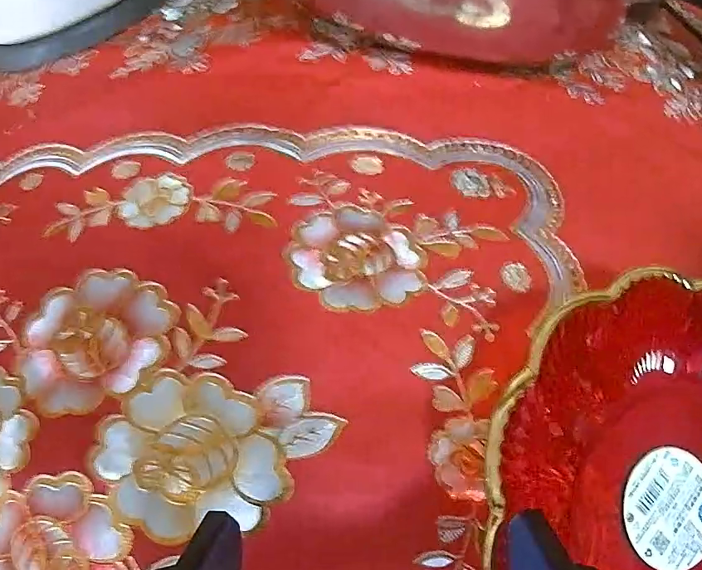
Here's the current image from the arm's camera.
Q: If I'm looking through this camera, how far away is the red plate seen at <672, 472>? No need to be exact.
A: Approximately 6 inches.
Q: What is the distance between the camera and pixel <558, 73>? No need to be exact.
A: Approximately 10 inches.
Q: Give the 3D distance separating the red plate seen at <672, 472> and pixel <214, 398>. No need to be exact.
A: Approximately 6 inches.
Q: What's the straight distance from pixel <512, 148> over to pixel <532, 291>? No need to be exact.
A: Approximately 3 inches.
